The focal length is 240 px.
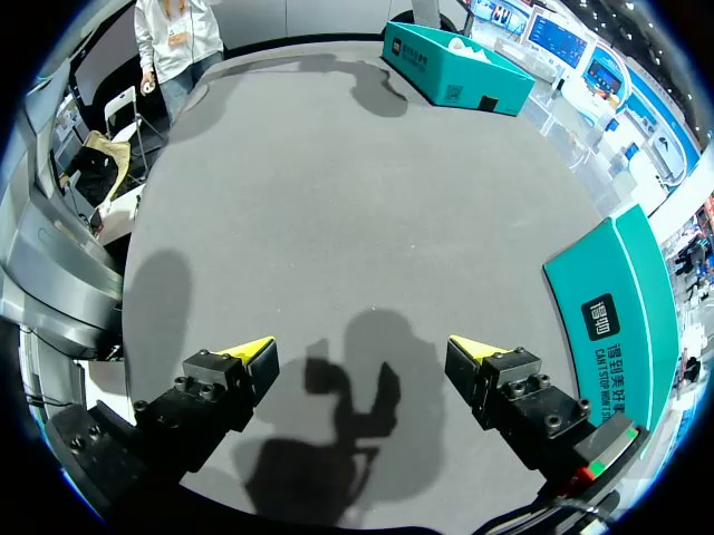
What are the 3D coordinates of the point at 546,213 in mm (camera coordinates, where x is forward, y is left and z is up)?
(323, -337, 80)

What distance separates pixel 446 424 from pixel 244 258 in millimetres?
292

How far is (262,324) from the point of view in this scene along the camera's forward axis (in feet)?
0.737

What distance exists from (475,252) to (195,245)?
364mm

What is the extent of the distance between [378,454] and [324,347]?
129 mm

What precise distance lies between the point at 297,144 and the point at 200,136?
23.0 centimetres

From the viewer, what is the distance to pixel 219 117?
37.8 centimetres

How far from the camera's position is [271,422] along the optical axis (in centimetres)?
18.2

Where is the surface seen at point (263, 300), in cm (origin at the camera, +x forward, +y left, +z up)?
(23.6, 10.2, -4.6)

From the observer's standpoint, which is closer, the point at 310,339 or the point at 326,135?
the point at 310,339

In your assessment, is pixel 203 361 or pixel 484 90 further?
pixel 484 90

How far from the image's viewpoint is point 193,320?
217mm

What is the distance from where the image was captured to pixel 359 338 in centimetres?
22.7

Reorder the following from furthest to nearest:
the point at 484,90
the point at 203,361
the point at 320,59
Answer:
the point at 320,59, the point at 484,90, the point at 203,361

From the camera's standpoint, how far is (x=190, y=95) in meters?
0.445

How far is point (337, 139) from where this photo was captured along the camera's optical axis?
1.143ft

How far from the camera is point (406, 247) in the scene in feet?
0.896

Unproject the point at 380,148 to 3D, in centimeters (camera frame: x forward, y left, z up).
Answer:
(34.5, -3.4, 17.2)

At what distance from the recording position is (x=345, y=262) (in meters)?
0.261

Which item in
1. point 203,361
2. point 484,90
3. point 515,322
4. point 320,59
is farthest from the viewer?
point 320,59

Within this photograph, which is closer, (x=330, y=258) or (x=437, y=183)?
(x=330, y=258)

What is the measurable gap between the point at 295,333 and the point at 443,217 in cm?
23.0

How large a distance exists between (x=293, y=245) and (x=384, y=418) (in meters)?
0.212
